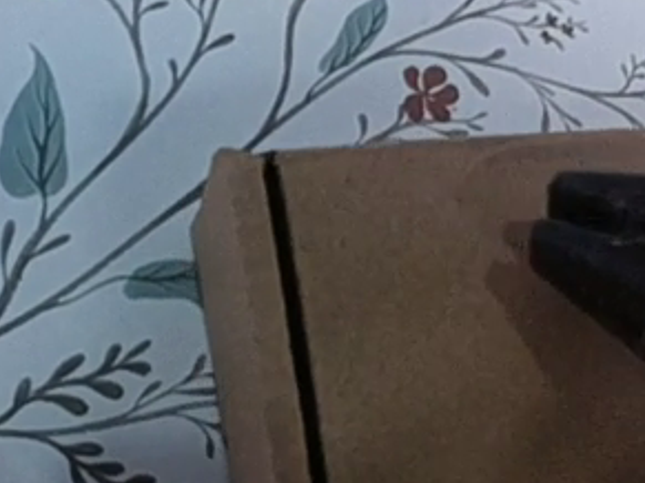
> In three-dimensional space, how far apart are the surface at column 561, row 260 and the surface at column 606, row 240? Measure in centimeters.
0.6 centimeters
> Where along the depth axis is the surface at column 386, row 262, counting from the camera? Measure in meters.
The camera is 0.103 meters from the surface at column 386, row 262.
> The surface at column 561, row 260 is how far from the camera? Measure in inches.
It's roughly 3.7 inches from the lens.
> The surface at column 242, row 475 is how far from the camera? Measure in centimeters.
The camera is 12.0 centimeters from the surface at column 242, row 475.
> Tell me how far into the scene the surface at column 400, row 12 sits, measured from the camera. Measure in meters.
0.175 meters, roughly.
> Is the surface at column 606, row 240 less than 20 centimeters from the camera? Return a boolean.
True
